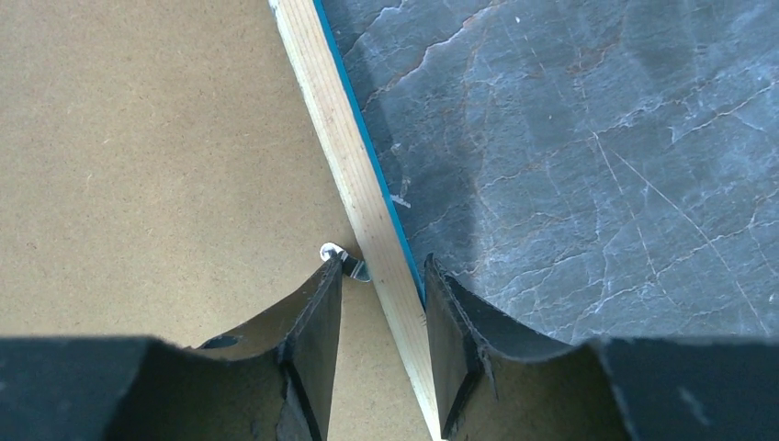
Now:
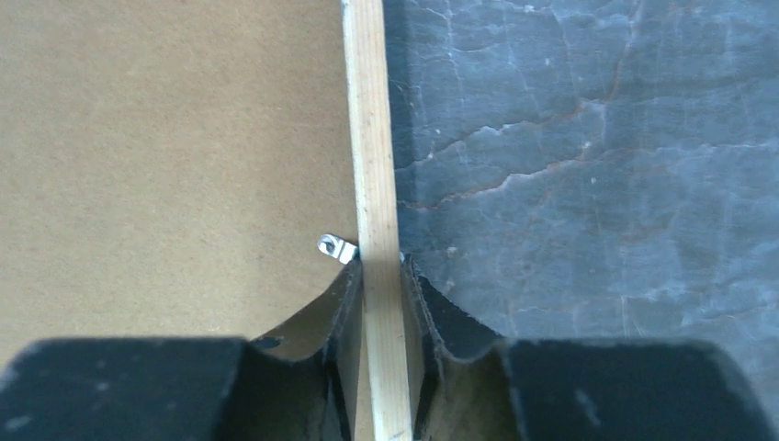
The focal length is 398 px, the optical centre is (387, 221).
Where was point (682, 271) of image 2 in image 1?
[652, 82]
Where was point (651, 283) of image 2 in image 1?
[622, 107]
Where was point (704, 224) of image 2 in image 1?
[661, 20]
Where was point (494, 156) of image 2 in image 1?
[404, 35]
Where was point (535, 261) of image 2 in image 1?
[485, 128]
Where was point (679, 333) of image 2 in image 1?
[672, 152]
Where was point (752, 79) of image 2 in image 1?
out of view
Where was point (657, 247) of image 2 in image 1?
[614, 66]
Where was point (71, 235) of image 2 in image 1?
[51, 254]
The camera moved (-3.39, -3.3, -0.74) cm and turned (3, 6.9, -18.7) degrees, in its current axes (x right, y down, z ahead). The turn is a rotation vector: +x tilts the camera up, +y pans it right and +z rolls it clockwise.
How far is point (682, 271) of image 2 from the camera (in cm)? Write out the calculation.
Same point in image 1: (652, 82)
Lens distortion: small
With the camera's turn undone = (652, 82) rotated by (-3, -6.9, 18.7) degrees = (610, 190)
Disparity in y = 190 - 271 = -81 px
Pixels from centre = 190 - 221 = -31 px
Depth = (focal length * move down - pixels from centre * move ahead) / disparity = (398 * (-3.3) - (-31) * (-0.74)) / (-81) = (-1313.4 - 22.94) / (-81) = -1336.34 / (-81) = 16.5 cm
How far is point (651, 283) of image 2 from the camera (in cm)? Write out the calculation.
Same point in image 1: (622, 107)
Lens distortion: small
With the camera's turn undone = (622, 107) rotated by (-3, -6.9, 18.7) degrees = (579, 203)
Disparity in y = 203 - 283 = -80 px
Pixels from centre = 203 - 221 = -18 px
Depth = (focal length * move down - pixels from centre * move ahead) / disparity = (398 * (-3.3) - (-18) * (-0.74)) / (-80) = (-1313.4 - 13.32) / (-80) = -1326.72 / (-80) = 16.6 cm
